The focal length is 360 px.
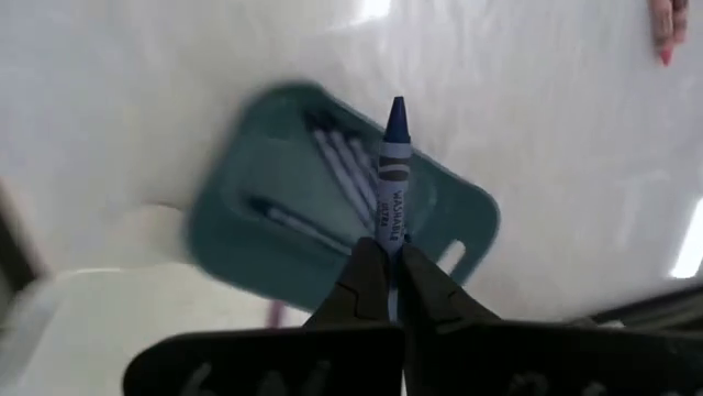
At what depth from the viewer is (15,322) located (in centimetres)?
20.6

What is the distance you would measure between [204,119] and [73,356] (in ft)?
0.575

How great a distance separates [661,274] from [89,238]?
47.9 cm

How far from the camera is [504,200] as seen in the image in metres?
0.267

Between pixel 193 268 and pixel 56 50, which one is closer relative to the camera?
pixel 56 50

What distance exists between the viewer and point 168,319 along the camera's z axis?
231mm

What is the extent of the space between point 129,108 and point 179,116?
0.024 meters

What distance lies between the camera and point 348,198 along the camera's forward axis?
0.234 metres

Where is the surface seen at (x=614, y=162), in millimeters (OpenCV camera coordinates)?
(208, -30, 280)

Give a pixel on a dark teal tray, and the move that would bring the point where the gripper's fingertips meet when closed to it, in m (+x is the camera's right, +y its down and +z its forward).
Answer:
(237, 238), offset (-0.082, 0.005, 0.108)

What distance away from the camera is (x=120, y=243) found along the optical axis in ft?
0.678

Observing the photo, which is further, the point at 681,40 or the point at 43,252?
the point at 681,40

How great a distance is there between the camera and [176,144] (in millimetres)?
196

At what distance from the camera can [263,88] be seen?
0.197 meters

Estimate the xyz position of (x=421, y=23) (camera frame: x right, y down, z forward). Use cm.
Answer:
(3.9, -10.4, 20.7)

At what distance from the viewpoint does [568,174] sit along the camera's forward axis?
0.897 ft

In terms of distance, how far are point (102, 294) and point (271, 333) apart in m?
0.234
